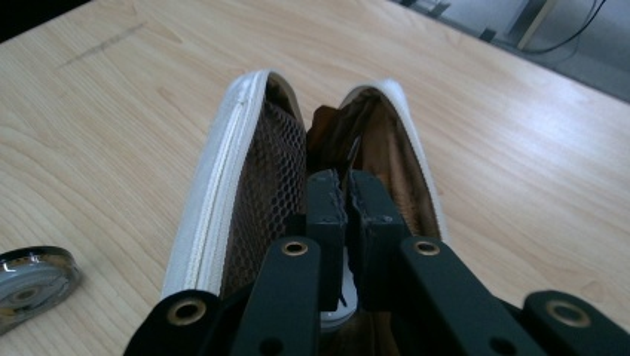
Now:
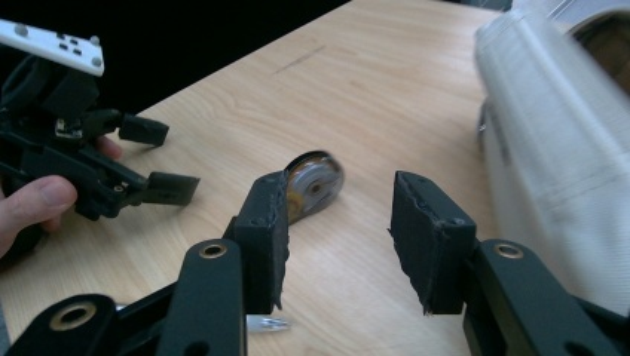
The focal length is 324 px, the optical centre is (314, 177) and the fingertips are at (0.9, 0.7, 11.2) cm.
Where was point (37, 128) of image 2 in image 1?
out of view
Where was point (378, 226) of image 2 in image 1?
[123, 329]
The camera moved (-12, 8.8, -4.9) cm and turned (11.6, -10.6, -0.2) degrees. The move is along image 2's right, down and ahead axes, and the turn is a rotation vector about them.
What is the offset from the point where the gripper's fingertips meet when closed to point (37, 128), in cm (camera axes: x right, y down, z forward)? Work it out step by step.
In image 1: out of view, so can't triangulate
Depth by eye ≈ 20.4 cm
Right of the camera ≈ -17.6 cm
Down from the camera ≈ -3.1 cm
From the fingertips = (right, down, depth) - fingertips = (-17.6, -3.1, 20.4) - (0.9, 0.7, 11.2) = (-18.5, -3.8, 9.2) cm
Is that point where the fingertips would close? no
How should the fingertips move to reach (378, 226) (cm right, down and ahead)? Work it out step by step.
In image 1: (123, 329)
Lens distortion: small
Corrected for the turn = (123, 329) rotated by (-11.6, 10.6, 0.2) degrees = (179, 399)
Parallax in x = 179 - 378 = -199 px
Pixels from centre = 179 - 314 = -135 px
Depth = (focal length × move right - pixels from centre × move ahead) / parallax = (324 × (-12) - (-135) × (-4.9)) / (-199) = (-3888 - 661.5) / (-199) = -4549.5 / (-199) = 22.9 cm
Right of the camera = (x - centre x) × depth / focal length = (378 - 314) × 22.9 / 324 = 4.5 cm
Down from the camera = (y - centre y) × depth / focal length = (226 - 177) × 22.9 / 324 = 3.5 cm
From the fingertips = (right, down, depth) - fingertips = (4.5, 3.5, 22.9) - (0.9, 0.7, 11.2) = (3.6, 2.8, 11.7) cm
Is that point where the fingertips would close? no
